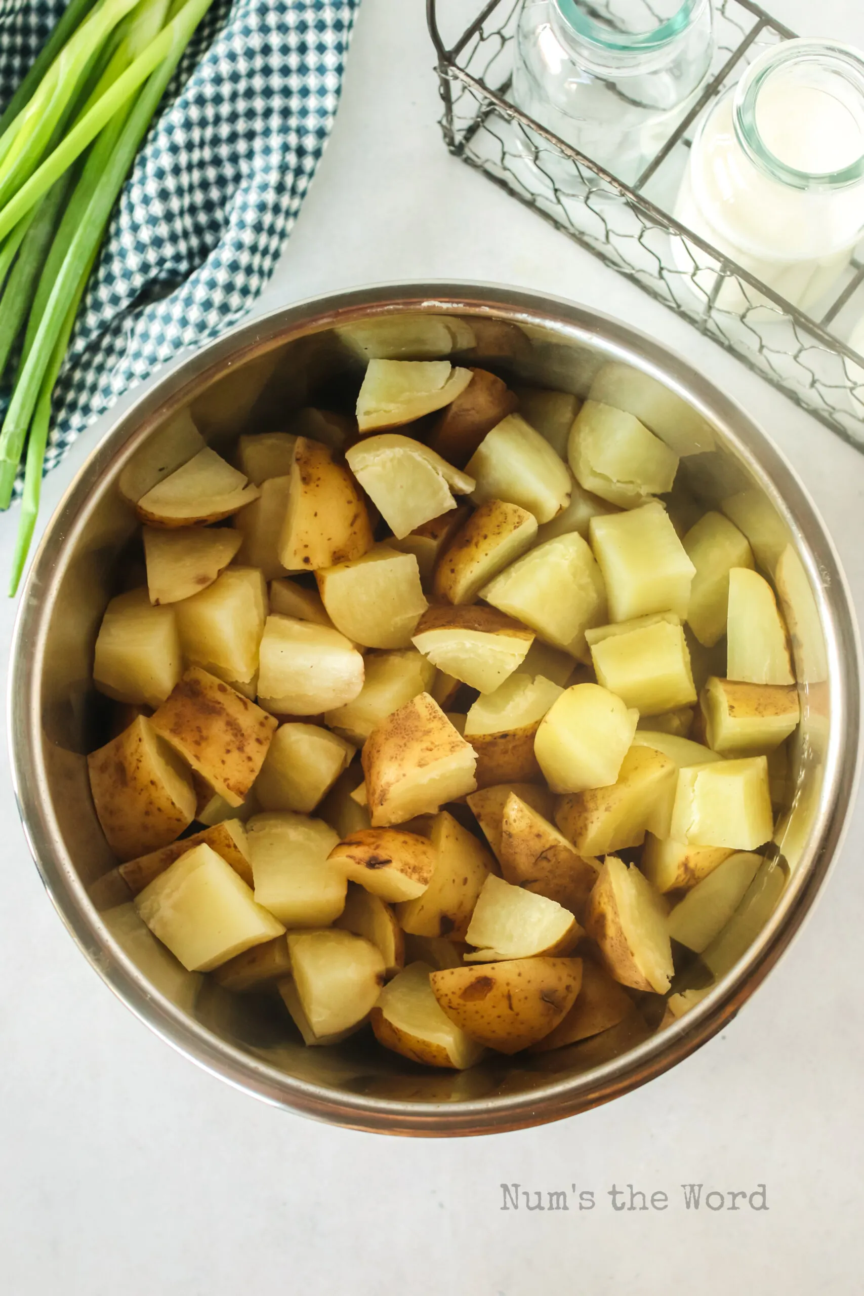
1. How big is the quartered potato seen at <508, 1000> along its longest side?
40 millimetres
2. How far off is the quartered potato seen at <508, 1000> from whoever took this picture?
416 millimetres
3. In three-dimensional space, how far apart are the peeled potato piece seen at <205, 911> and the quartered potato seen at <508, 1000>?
92 millimetres
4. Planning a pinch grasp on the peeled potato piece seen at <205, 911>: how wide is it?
39 millimetres
